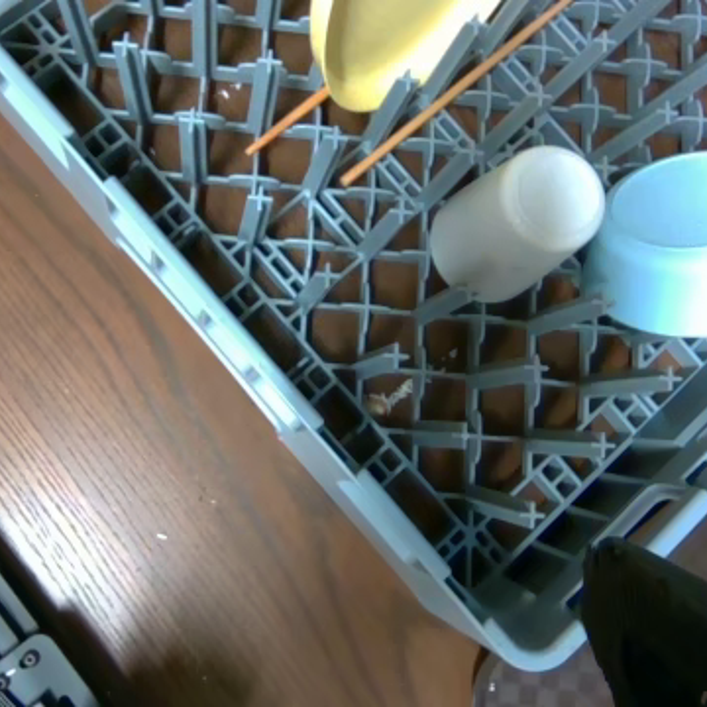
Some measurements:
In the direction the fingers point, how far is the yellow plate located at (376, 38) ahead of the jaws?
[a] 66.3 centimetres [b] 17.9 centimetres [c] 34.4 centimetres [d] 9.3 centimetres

[c] 34.4 centimetres

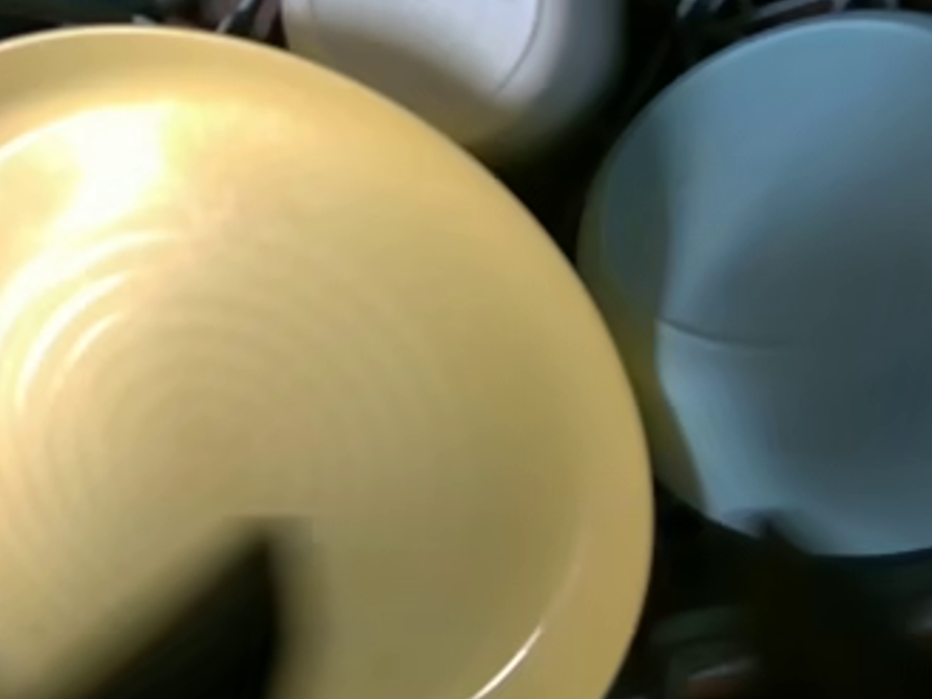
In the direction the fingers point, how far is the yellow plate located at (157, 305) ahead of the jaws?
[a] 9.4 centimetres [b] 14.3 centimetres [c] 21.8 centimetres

[a] 9.4 centimetres

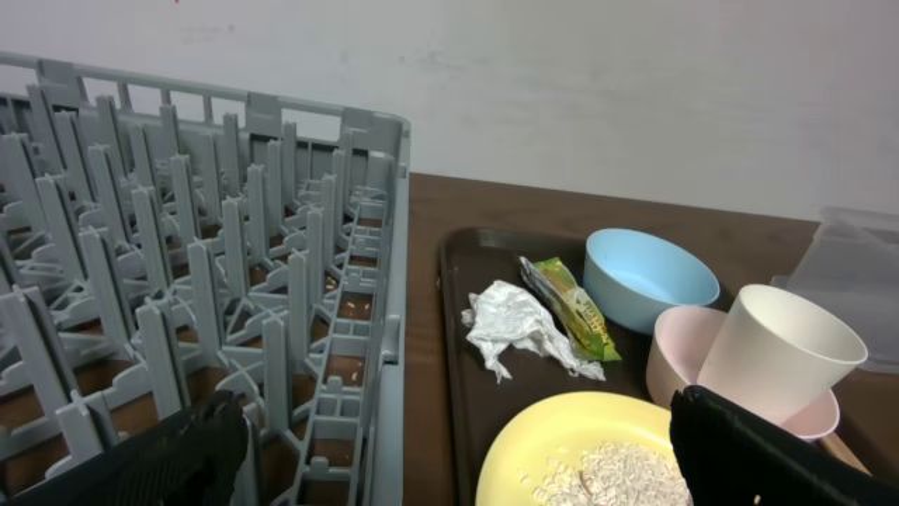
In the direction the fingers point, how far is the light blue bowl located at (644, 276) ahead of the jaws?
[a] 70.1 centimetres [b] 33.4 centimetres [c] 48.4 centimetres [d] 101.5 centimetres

[b] 33.4 centimetres

